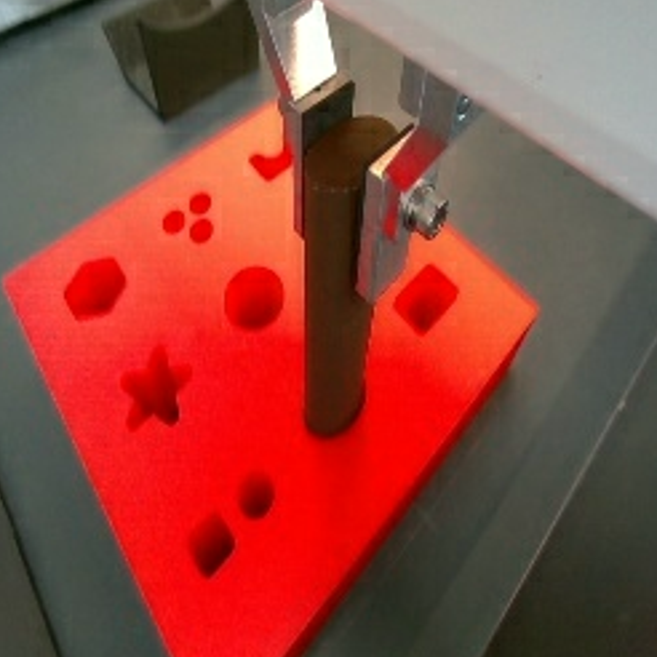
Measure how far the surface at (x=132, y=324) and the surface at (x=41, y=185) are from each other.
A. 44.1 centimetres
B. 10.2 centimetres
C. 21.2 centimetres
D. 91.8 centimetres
C. 21.2 centimetres
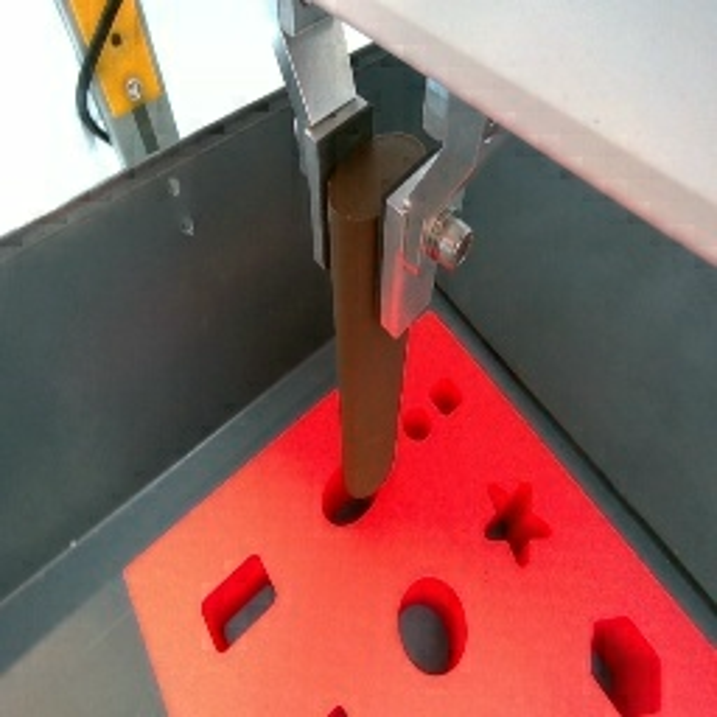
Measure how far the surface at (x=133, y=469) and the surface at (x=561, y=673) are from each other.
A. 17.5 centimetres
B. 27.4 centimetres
B. 27.4 centimetres
